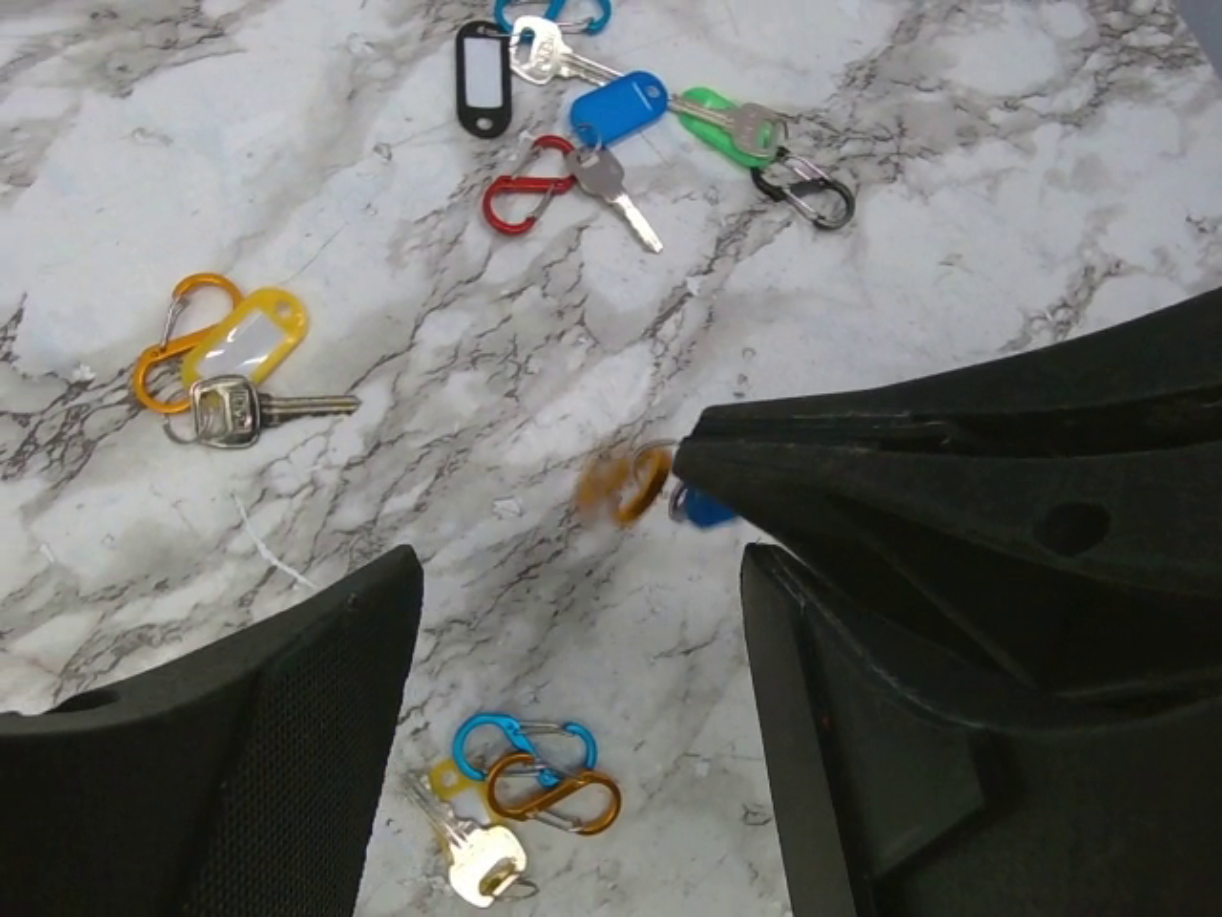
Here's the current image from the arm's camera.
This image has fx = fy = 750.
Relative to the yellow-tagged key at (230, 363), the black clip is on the right in the image.
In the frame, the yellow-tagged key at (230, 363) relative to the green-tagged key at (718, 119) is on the left.
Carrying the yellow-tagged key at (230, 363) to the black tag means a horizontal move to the right in the frame.
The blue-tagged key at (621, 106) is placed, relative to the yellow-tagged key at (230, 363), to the right in this shot.
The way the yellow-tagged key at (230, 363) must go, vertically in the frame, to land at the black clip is up.
